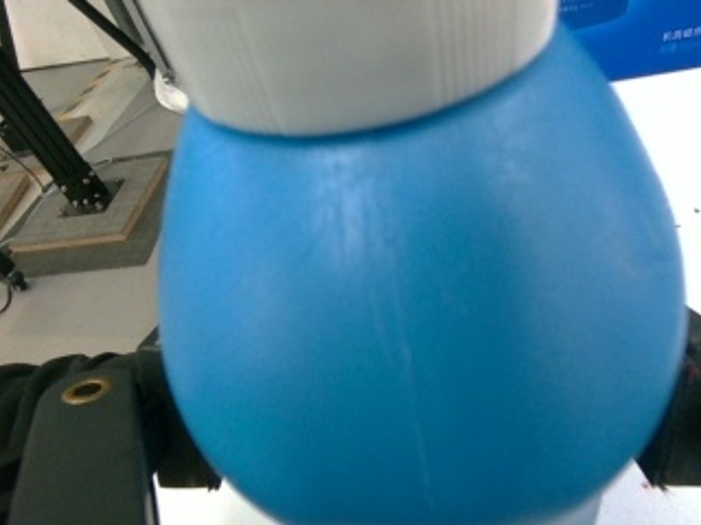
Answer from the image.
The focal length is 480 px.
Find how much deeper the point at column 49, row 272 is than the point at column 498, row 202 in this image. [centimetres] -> 137.1 cm
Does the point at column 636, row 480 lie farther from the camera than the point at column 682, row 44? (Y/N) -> N
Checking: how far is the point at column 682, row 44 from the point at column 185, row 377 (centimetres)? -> 39.8 cm
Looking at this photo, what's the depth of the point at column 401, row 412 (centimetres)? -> 5.1 cm
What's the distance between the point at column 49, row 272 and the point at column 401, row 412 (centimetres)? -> 162.5 cm
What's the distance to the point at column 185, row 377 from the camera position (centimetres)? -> 6.1 cm
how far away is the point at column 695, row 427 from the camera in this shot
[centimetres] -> 7.0 cm
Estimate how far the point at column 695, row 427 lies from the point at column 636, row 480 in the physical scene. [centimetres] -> 11.8 cm
